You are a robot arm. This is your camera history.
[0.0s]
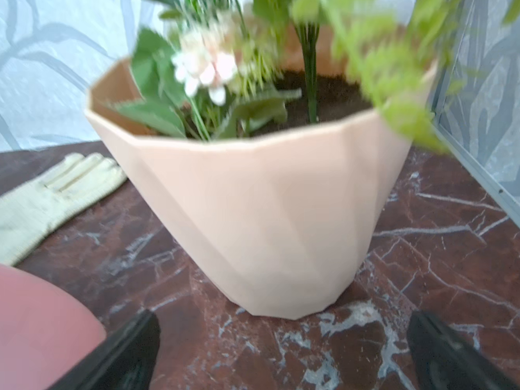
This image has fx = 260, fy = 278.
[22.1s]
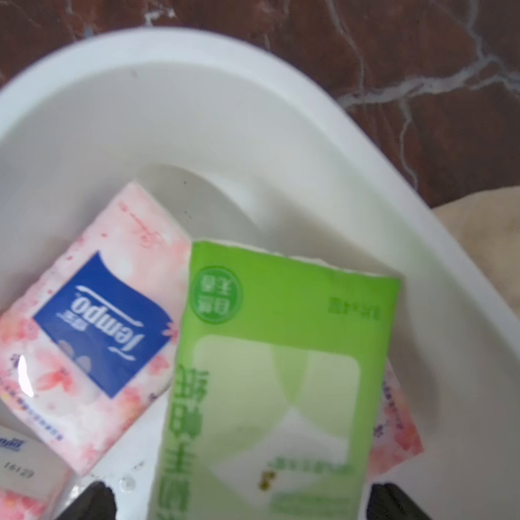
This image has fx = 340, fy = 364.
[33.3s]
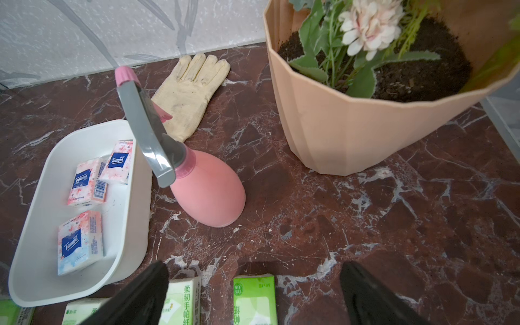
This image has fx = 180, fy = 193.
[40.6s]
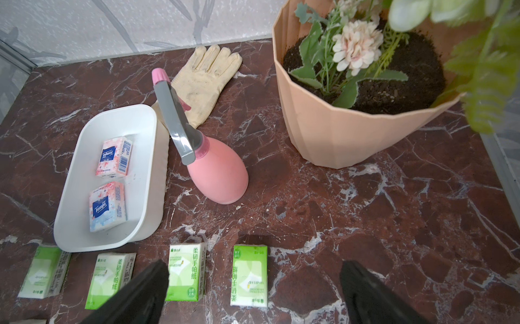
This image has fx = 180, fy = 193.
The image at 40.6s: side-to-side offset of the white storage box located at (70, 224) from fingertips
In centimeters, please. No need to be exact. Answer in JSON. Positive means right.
{"right_cm": -32}
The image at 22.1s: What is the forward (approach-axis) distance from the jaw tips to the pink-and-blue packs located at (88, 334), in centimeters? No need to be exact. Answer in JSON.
{"result_cm": 2}
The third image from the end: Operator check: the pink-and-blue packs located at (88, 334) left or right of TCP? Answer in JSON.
{"result": "left"}
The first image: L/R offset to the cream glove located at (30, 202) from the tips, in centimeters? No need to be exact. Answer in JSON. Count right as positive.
{"right_cm": -35}
